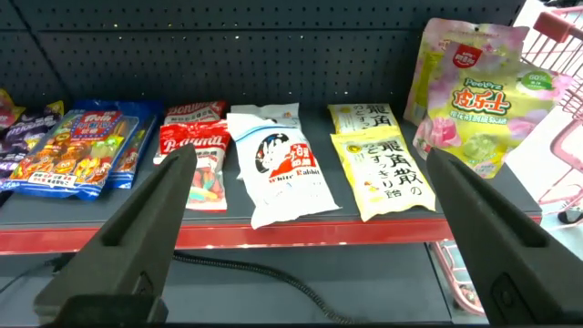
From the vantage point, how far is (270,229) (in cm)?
43.0

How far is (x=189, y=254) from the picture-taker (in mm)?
768

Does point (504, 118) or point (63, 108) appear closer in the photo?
point (504, 118)

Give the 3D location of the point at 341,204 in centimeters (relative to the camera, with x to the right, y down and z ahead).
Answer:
(7.2, 5.2, 45.5)

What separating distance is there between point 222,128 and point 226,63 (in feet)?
0.43

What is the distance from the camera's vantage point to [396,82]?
0.59 m

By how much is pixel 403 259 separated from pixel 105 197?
2.194 ft

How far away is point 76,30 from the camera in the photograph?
1.707ft

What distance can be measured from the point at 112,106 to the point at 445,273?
830 mm

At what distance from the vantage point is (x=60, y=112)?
1.942ft

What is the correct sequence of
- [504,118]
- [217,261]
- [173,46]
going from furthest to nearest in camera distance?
1. [217,261]
2. [173,46]
3. [504,118]

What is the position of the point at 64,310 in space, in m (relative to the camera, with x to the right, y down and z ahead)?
(-0.047, 0.029, 0.062)

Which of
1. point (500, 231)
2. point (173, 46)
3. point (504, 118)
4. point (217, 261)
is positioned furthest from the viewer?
point (217, 261)

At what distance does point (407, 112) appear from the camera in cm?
59.6

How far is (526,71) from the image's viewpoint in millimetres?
415

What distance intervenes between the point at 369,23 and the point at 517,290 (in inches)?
20.56

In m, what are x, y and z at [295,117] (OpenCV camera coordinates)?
(0.005, -0.100, 0.583)

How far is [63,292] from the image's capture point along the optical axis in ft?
0.22

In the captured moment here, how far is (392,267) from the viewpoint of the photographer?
0.75m

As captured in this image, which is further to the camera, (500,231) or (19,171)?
(19,171)

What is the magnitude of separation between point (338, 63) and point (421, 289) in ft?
1.82

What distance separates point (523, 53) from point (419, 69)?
18.7 cm

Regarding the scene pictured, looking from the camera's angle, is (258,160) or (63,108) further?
(63,108)
